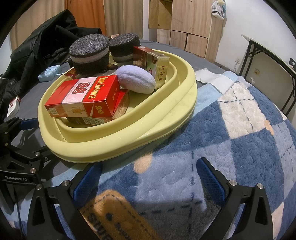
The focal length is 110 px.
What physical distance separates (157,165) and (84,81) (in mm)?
125

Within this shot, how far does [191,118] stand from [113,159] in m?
0.096

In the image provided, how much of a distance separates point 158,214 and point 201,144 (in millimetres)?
79

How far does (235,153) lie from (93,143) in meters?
0.140

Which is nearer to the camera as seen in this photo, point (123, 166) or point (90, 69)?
point (123, 166)

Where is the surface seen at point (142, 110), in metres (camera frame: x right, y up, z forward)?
(-0.008, 0.016, 0.114)

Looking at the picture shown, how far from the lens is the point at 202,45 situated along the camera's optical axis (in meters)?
1.113

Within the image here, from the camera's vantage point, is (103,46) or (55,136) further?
(103,46)

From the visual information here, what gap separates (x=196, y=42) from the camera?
3.763 ft

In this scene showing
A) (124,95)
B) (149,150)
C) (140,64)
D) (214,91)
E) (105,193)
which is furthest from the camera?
(140,64)

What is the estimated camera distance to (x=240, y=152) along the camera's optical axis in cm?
9.6

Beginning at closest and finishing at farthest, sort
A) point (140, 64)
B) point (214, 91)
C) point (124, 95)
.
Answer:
point (124, 95)
point (214, 91)
point (140, 64)

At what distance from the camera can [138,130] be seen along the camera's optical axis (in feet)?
0.305

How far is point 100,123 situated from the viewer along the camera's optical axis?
0.379 ft

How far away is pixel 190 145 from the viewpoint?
109mm

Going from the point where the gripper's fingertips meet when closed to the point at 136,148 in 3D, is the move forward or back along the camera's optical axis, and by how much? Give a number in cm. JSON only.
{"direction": "back", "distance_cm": 2.3}

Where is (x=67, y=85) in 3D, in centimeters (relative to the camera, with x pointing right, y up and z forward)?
(-10.4, 5.2, 11.0)

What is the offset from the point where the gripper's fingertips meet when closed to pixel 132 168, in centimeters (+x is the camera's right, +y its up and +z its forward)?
(-1.7, -0.2, -3.1)

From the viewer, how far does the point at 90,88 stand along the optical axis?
106 mm

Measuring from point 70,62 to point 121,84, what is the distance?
29.9 centimetres

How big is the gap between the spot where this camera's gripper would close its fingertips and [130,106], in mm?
71

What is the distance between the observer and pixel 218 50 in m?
1.237

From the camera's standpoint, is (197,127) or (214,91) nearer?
(197,127)

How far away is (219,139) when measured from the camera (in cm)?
10.9

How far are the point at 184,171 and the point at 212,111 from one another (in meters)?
0.086

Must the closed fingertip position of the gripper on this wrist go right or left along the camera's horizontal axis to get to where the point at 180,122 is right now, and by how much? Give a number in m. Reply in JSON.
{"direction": "right", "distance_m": 0.027}

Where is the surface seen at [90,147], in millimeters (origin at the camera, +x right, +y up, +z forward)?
(-47, -17, 80)
